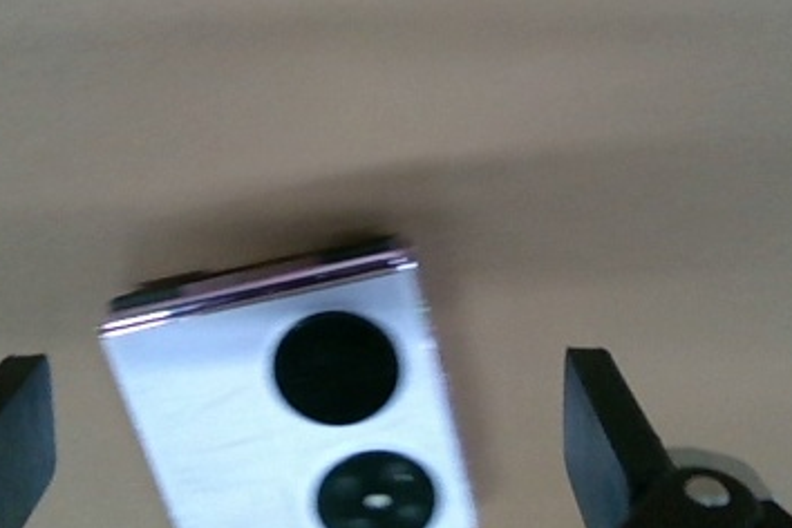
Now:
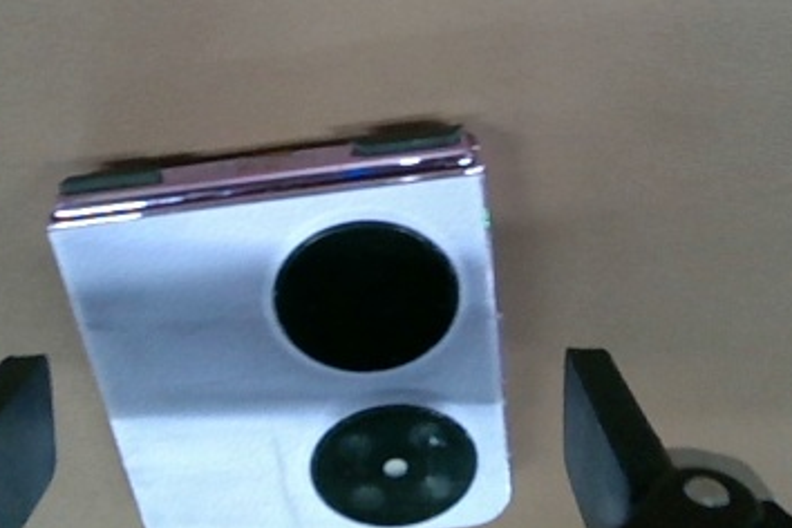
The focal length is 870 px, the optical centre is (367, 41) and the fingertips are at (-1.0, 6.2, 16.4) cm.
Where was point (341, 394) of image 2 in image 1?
[328, 446]
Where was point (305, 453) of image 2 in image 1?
[306, 494]
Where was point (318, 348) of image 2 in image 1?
[307, 410]
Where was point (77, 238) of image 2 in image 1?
[123, 341]
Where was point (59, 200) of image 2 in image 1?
[109, 314]
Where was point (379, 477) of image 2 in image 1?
[366, 510]
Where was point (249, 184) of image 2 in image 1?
[246, 290]
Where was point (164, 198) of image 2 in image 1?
[185, 306]
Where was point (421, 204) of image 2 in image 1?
[371, 296]
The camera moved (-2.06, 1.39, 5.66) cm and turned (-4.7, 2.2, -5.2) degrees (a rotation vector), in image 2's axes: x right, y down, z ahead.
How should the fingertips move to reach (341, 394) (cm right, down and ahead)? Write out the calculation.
In image 1: (328, 446)
Lens distortion: small
With the camera's turn undone = (328, 446) rotated by (4.7, -2.2, 5.2) degrees = (264, 357)
Shift in x = 264 - 341 = -77 px
Pixels from centre = 264 - 367 = -103 px
Depth = (focal length * move right - pixels from centre * move ahead) / shift = (870 * (-2.06) - (-103) * 5.66) / (-77) = (-1792.2 - (-582.98)) / (-77) = -1209.22 / (-77) = 15.7 cm
Right of the camera = (x - centre x) * depth / focal length = (341 - 367) * 15.7 / 870 = -0.5 cm
Down from the camera = (y - centre y) * depth / focal length = (394 - 41) * 15.7 / 870 = 6.4 cm
From the fingertips = (right, down, depth) - fingertips = (-0.5, 6.4, 15.7) - (-1.0, 6.2, 16.4) = (0.5, 0.2, -0.7) cm
Between the fingers? yes
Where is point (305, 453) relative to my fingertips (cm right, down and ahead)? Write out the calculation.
In image 1: (306, 494)
Lens distortion: small
With the camera's turn undone = (306, 494) rotated by (4.7, -2.2, 5.2) degrees = (239, 400)
Shift in x = 239 - 305 = -66 px
Pixels from centre = 239 - 367 = -128 px
Depth = (focal length * move right - pixels from centre * move ahead) / shift = (870 * (-2.06) - (-128) * 5.66) / (-66) = (-1792.2 - (-724.48)) / (-66) = -1067.72 / (-66) = 16.2 cm
Right of the camera = (x - centre x) * depth / focal length = (305 - 367) * 16.2 / 870 = -1.2 cm
Down from the camera = (y - centre y) * depth / focal length = (453 - 41) * 16.2 / 870 = 7.7 cm
From the fingertips = (right, down, depth) - fingertips = (-1.2, 7.7, 16.2) - (-1.0, 6.2, 16.4) = (-0.2, 1.5, -0.2) cm
Between the fingers? maybe
